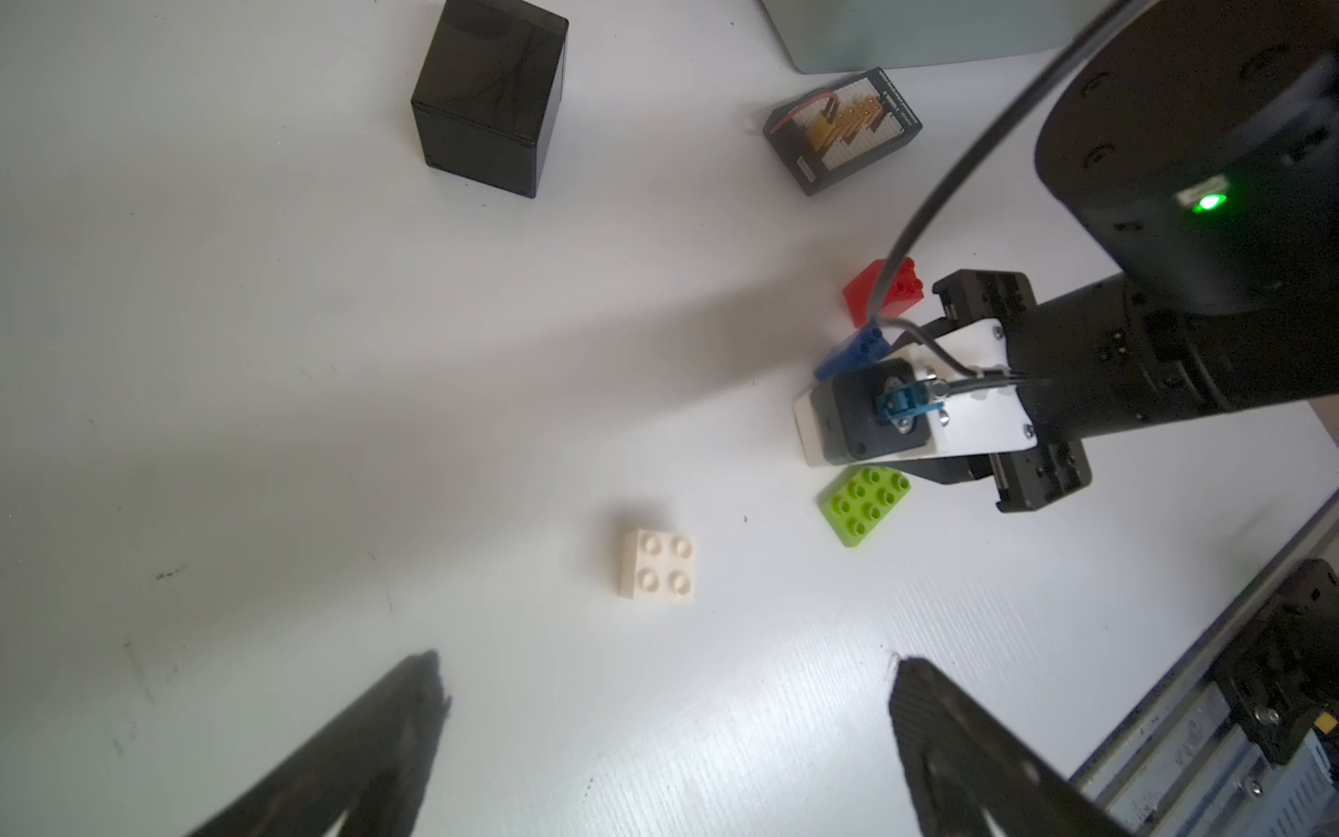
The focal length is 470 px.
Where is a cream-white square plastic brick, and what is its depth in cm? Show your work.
Pixel: (657, 556)
Edges: (623, 563), (695, 571)
Size in pixels = √((695 - 623)² + (571 - 563)²) = 72 px
Actual size ≈ 3.5 cm
Distance = focal length · actual size / size in pixels = 470 · 3.5 / 72 = 22.8 cm
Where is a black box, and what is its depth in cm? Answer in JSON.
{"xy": [490, 79], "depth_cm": 26.8}
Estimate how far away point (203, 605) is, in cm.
20.7
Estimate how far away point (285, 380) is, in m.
0.240
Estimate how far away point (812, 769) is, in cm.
25.9
